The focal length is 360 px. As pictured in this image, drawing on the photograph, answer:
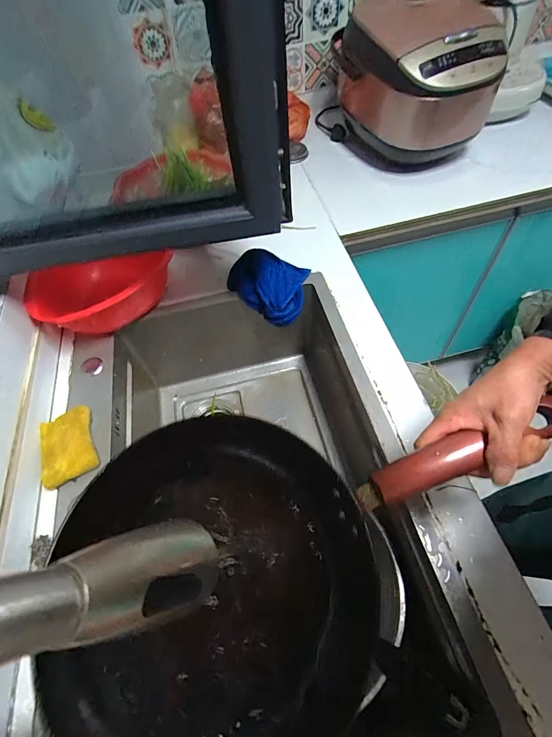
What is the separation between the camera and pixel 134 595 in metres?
0.170

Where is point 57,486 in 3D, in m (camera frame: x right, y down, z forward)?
(-0.289, 0.155, 0.478)

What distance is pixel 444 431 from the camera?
1.055ft

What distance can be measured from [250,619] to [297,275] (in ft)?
1.668

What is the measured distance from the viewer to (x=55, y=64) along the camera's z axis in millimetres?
739

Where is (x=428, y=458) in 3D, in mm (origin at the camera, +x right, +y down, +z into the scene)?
(132, 78, 313)

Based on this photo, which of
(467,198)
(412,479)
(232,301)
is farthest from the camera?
(467,198)

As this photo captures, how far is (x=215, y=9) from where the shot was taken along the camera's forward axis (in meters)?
0.308

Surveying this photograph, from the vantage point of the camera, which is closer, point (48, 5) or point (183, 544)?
point (183, 544)

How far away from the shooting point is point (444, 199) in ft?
3.052

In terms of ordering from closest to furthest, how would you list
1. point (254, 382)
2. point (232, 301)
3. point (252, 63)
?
1. point (252, 63)
2. point (232, 301)
3. point (254, 382)

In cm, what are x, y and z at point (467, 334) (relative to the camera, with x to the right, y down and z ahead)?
(65.8, -11.5, 124.1)

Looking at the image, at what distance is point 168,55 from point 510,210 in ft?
2.834

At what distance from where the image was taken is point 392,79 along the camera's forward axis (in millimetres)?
633

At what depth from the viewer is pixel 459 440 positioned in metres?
0.316

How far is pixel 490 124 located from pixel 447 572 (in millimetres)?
1006

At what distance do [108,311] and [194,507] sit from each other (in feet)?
1.183

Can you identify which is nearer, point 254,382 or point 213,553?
point 213,553

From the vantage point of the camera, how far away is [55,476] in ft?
1.557

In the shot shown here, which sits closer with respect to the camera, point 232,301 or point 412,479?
point 412,479

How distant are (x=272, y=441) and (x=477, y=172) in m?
0.890

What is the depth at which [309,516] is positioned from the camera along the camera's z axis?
15.58 inches

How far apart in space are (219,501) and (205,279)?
44.0 centimetres
